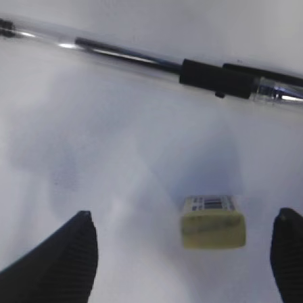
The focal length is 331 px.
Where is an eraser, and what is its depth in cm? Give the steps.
Location: (214, 222)
Edge pixels: (180, 223), (245, 221)
Size in the image = sqrt((245 - 180)^2 + (223 - 221)^2) = 65 px
True size: about 2.2 cm
Depth = focal length * true size / size in the image = 331 * 2.2 / 65 = 11.2 cm
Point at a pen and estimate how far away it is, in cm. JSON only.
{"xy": [171, 65], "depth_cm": 14.1}
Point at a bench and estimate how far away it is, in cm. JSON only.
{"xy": [103, 149], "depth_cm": 14.9}
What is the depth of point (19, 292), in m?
0.069
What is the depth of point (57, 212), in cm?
15.3
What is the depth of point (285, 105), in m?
0.138
